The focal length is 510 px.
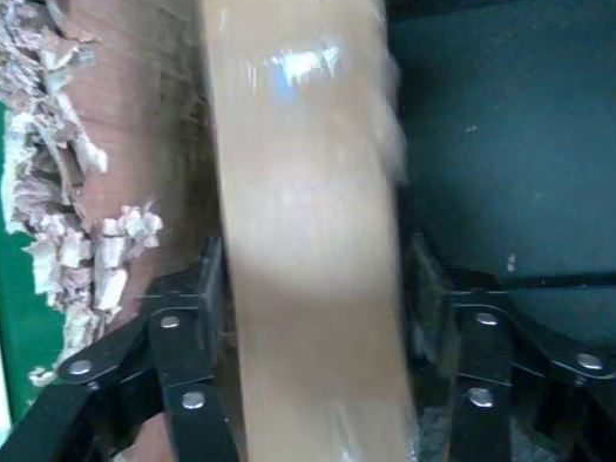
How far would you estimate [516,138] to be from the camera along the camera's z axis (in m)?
0.307

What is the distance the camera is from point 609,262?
0.986ft

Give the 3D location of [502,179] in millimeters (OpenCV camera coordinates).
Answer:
(115, -30, 310)

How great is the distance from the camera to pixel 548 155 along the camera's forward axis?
304mm

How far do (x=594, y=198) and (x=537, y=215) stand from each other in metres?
0.031

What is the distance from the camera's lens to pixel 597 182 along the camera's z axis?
30.0cm

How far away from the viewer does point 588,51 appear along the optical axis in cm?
29.3

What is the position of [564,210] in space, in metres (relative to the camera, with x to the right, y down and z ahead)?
(0.149, -0.012, 0.305)

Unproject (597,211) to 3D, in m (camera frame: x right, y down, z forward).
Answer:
(0.166, -0.011, 0.301)

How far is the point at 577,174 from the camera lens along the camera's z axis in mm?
303

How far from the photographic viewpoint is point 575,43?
29.4 centimetres

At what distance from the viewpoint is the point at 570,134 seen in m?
0.301

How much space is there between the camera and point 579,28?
11.51 inches
